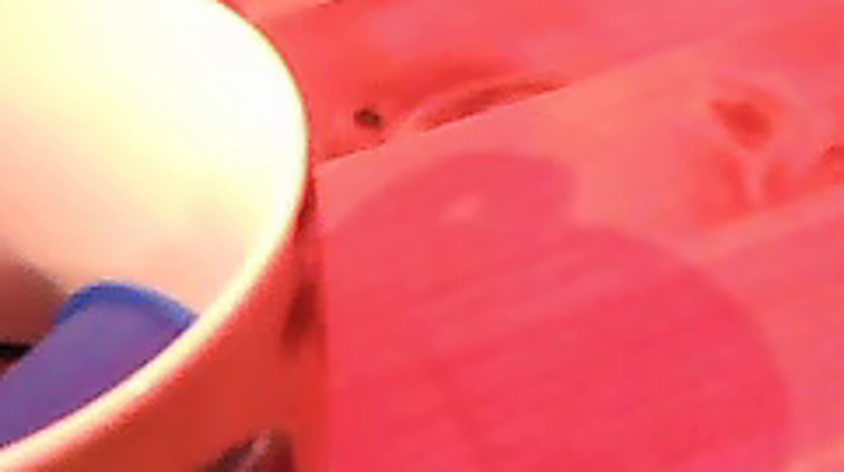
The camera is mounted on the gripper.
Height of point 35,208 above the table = 1.7 inches
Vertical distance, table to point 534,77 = 0.0 inches
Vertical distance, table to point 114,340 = 2.1 inches
